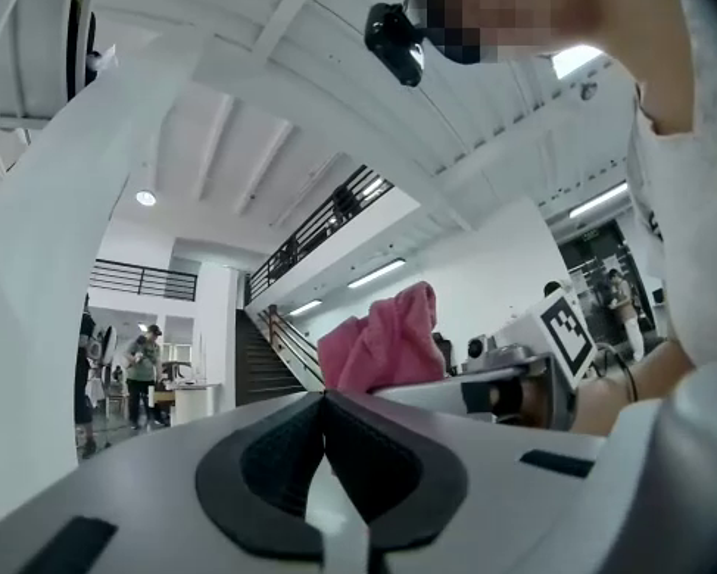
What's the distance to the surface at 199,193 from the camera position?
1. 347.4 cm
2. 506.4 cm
2. 506.4 cm
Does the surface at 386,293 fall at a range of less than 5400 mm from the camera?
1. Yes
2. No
1. Yes
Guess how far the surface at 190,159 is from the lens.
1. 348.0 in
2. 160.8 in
2. 160.8 in
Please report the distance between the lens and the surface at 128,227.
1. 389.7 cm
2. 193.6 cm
1. 389.7 cm
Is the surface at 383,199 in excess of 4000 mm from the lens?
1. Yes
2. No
2. No
